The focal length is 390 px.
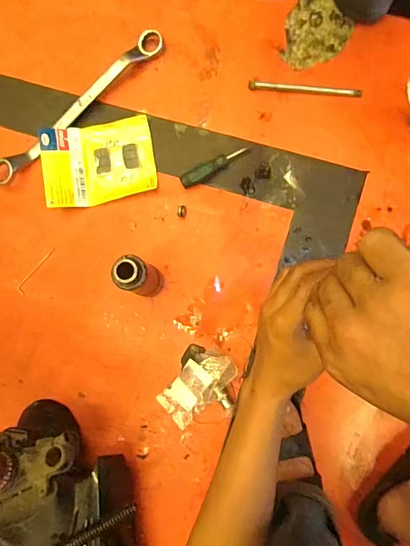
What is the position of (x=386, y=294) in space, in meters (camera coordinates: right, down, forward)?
(0.091, 0.011, 0.197)

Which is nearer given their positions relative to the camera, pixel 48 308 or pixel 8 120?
pixel 48 308

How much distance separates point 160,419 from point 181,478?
0.332ft

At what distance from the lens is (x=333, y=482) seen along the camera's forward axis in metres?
0.637

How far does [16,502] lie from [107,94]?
26.55 inches

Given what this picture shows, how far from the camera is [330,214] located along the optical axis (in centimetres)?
68.0

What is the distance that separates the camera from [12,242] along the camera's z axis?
0.727m

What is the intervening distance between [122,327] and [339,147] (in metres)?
0.496

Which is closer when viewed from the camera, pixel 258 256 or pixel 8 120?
pixel 258 256

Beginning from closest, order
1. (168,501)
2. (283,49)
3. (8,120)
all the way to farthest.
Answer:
(168,501)
(283,49)
(8,120)

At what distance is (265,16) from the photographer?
0.725 metres

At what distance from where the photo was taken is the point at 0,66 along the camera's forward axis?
0.746 metres

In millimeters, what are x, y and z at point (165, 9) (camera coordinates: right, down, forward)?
(-77, -509, 753)

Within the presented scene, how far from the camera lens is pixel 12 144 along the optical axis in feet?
2.433

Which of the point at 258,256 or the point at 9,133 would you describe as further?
the point at 9,133

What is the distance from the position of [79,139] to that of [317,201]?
0.443 m

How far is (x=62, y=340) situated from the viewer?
0.698 meters

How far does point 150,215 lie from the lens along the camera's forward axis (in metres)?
0.703

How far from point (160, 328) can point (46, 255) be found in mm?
249

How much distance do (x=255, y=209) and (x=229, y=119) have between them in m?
0.174

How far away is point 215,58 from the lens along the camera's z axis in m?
0.727

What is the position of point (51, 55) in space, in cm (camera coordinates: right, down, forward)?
(-29.9, -42.4, 76.4)

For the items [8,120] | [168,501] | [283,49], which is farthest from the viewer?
[8,120]
